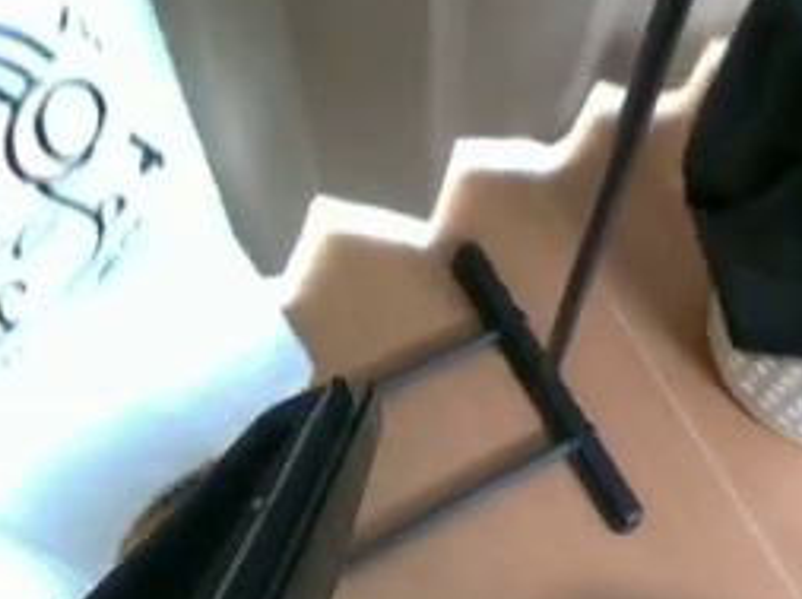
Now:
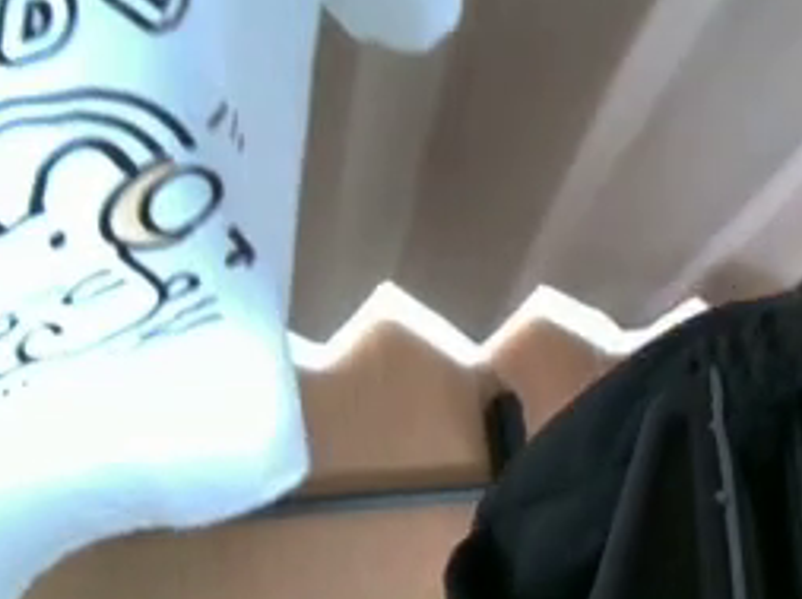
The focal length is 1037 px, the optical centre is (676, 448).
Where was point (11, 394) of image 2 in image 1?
[10, 362]
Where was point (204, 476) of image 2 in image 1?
[218, 394]
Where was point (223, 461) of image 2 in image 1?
[228, 374]
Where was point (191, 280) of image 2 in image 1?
[118, 201]
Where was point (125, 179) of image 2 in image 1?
[10, 112]
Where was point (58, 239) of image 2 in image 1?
out of view
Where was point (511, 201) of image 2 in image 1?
[390, 53]
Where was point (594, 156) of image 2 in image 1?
out of view
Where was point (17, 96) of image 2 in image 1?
out of view
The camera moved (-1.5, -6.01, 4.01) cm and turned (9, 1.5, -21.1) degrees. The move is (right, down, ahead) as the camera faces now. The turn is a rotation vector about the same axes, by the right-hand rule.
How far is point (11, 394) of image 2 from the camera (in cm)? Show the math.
Match in image 1: (10, 362)
Lens distortion: too large to triangulate
Depth ≈ 48.0 cm
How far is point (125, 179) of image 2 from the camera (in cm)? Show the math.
Match in image 1: (10, 112)
Lens distortion: too large to triangulate
Depth ≈ 40.6 cm
